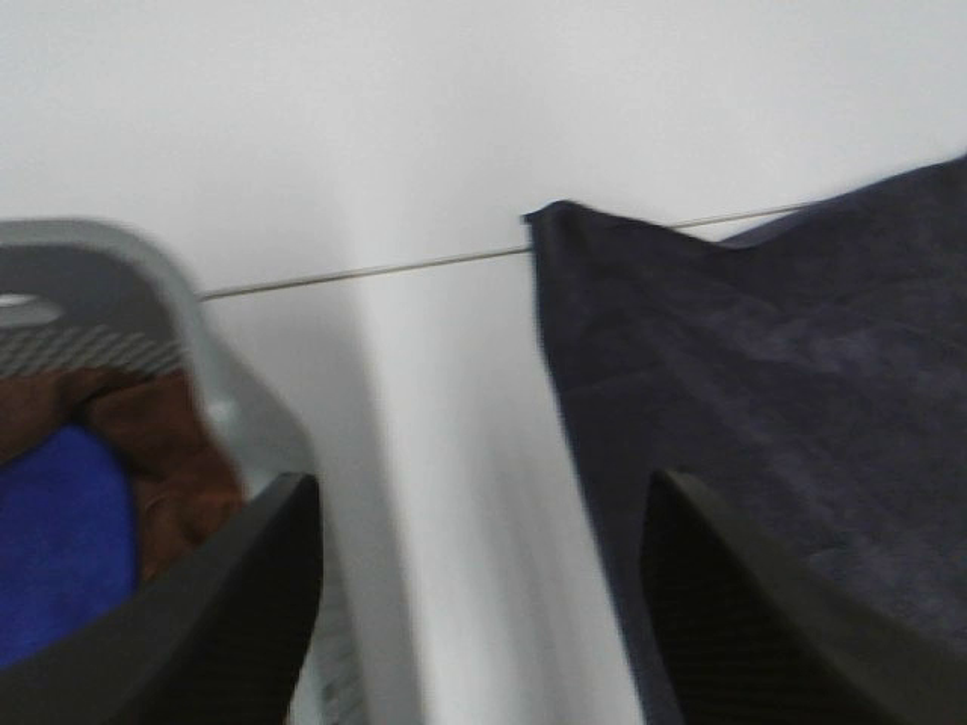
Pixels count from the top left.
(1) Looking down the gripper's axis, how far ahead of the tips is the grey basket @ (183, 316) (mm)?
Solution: 98 millimetres
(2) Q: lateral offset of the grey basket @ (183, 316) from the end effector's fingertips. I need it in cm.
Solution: left: 8.2 centimetres
